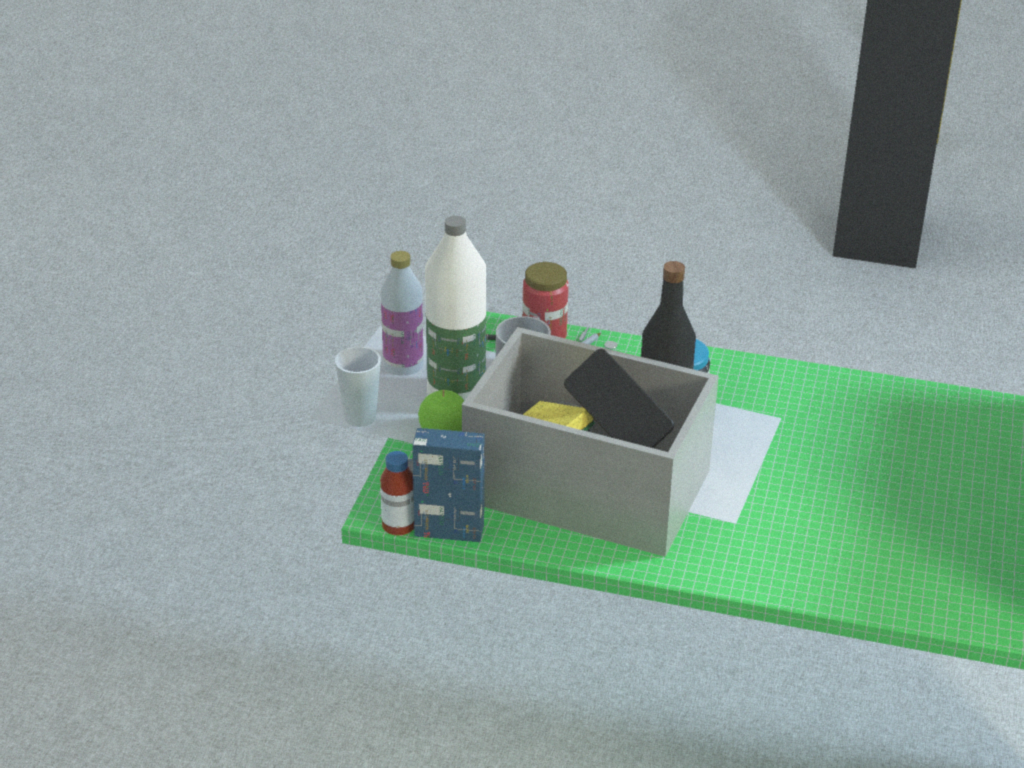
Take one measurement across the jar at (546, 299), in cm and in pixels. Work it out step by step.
Real size ≈ 6.8 cm
Edge pixels: (523, 299), (567, 300)
Apparent size = √((567 - 523)² + (300 - 299)²) = 44 px
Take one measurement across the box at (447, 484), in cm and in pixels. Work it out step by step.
Real size ≈ 9.5 cm
Edge pixels: (413, 484), (483, 485)
Apparent size = √((483 - 413)² + (485 - 484)²) = 70 px
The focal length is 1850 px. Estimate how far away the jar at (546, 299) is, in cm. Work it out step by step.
Distance = focal length × real size / apparent size = 1850 × 6.8 / 44 = 285.9 cm
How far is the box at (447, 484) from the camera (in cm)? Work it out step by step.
Distance = focal length × real size / apparent size = 1850 × 9.5 / 70 = 251.1 cm
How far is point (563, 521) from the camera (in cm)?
255.0
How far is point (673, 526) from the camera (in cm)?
251.7
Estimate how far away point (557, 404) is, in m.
2.592
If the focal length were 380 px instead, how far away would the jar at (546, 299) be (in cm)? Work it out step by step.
Distance = focal length × real size / apparent size = 380 × 6.8 / 44 = 58.7 cm
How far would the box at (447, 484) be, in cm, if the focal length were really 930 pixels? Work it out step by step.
Distance = focal length × real size / apparent size = 930 × 9.5 / 70 = 126.2 cm
